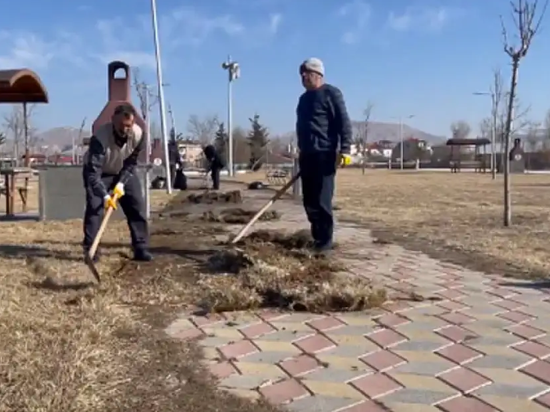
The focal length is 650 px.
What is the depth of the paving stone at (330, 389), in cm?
272.9
